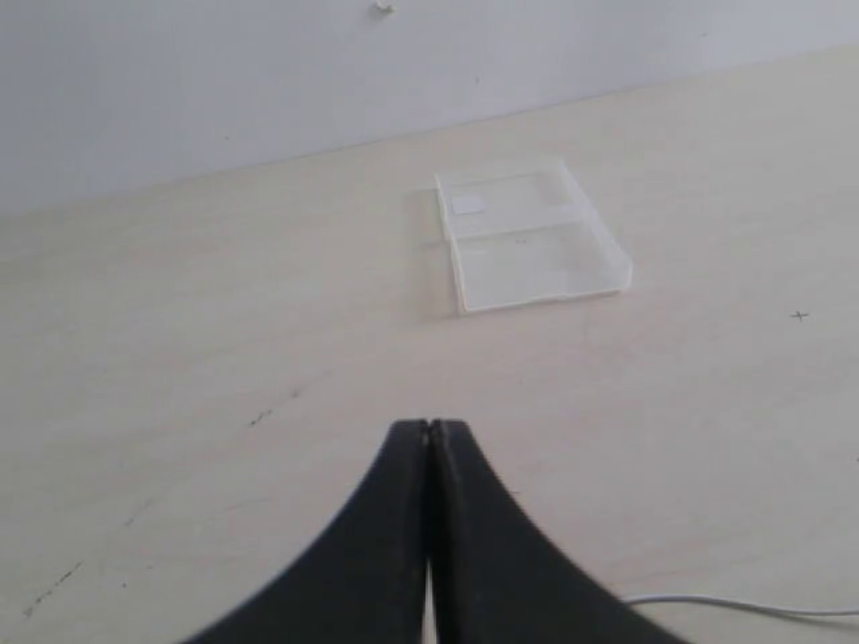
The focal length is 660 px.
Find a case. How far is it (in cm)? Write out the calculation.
Pixel: (529, 238)
Opposite edges: (449, 248), (603, 222)
Size in pixels = √((603 − 449)² + (248 − 222)²) = 156 px
Actual size ≈ 11.7 cm
Distance = focal length × actual size / size in pixels = 660 × 11.7 / 156 = 49.5 cm
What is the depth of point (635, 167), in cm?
56.6
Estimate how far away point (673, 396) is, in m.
0.352
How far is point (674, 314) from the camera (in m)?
0.406
